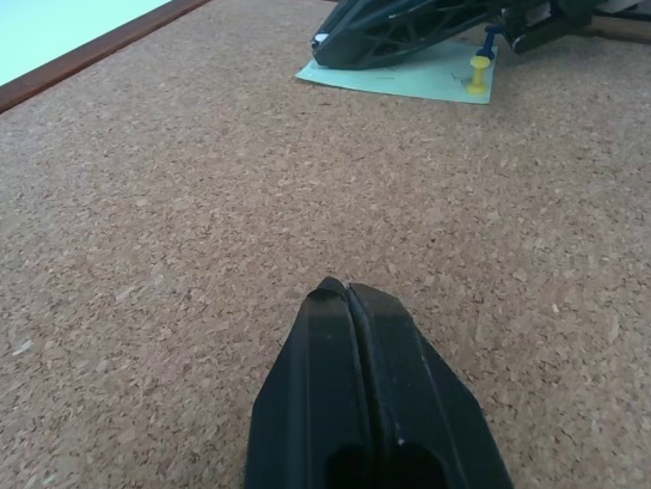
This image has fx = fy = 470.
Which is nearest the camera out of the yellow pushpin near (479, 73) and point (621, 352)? Looks like point (621, 352).
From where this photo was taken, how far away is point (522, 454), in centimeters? 8.6 centimeters from the camera.
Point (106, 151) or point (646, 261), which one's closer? Looks like point (646, 261).
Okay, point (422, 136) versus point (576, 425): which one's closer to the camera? Point (576, 425), I think.
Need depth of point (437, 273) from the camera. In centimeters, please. About 11.8 centimeters from the camera.
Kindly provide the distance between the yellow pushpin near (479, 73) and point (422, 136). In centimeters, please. I get 3.9 centimeters.
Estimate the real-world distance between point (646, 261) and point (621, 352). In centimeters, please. It's about 3.1 centimeters.
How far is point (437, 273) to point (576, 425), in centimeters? Looks like 4.4 centimeters.
